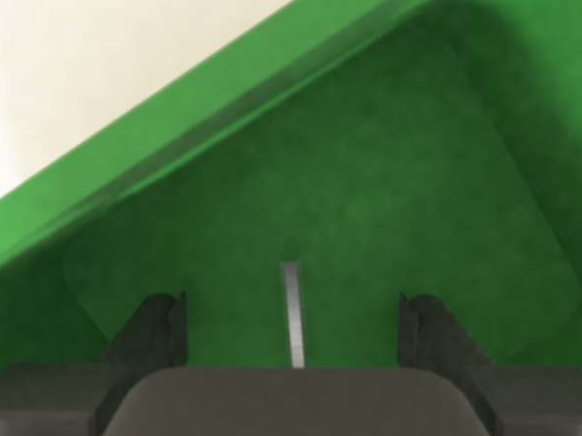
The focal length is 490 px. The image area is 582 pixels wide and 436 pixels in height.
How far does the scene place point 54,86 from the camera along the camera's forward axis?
0.14m

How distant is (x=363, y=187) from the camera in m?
0.14

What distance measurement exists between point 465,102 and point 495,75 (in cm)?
1.9

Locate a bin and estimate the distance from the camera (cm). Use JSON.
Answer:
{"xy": [329, 184], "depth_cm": 14.3}

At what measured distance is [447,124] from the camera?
5.49 inches

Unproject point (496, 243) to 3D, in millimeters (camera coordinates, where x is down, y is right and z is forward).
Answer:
(8, 61, 146)

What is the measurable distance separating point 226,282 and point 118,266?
33 millimetres

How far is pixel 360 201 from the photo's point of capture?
5.67 inches

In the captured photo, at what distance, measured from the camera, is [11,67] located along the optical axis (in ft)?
0.46

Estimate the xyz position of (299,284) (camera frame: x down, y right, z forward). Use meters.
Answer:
(0.020, 0.002, 0.144)

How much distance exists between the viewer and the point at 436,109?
0.14 metres

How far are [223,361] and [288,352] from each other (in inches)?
0.86

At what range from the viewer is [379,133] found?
14.0cm

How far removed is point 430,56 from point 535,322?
86 millimetres

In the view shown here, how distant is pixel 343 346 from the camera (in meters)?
0.15
